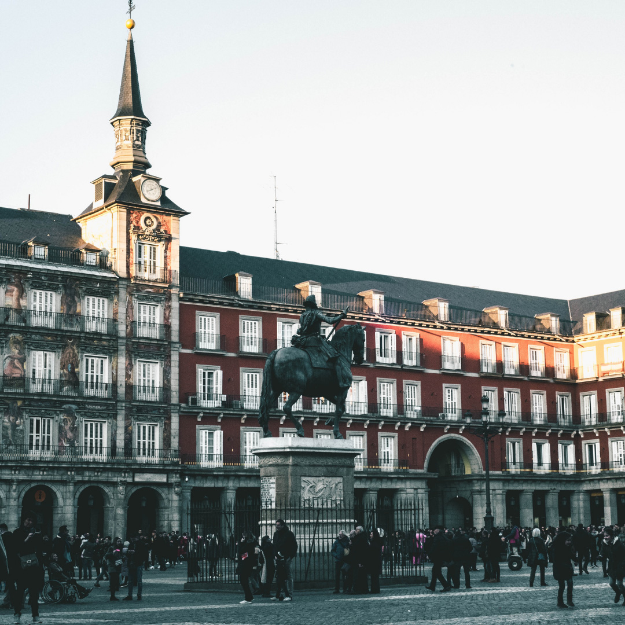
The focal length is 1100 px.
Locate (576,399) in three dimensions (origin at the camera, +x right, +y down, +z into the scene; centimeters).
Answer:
(1762, 577, 7362)

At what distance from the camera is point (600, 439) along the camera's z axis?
7138cm

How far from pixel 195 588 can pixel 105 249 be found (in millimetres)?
34379

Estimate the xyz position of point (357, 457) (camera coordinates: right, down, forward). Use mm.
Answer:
(2649, 8452, 64375)

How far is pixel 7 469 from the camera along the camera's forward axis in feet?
168

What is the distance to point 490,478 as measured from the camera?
219 ft

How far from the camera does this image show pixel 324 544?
2364cm

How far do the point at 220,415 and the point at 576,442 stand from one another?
26.7m

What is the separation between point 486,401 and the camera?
44.4m

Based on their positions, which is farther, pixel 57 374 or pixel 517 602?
pixel 57 374

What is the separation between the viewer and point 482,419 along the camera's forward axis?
68250 millimetres

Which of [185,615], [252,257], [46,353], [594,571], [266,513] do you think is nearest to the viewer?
[185,615]

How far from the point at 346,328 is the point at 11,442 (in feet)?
103

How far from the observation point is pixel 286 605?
20.8 metres

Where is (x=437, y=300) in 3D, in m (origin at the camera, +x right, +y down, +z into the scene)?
(7.82, -0.74, 68.88)

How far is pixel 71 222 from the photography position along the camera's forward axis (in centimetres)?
6034

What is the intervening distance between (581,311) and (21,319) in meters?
40.8

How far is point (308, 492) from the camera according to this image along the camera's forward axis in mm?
23203

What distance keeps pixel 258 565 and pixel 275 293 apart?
137 feet

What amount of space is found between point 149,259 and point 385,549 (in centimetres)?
3297

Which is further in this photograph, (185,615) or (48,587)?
(48,587)

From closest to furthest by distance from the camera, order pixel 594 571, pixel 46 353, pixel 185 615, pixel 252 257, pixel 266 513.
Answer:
pixel 185 615 < pixel 266 513 < pixel 594 571 < pixel 46 353 < pixel 252 257

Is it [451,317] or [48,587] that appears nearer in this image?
[48,587]
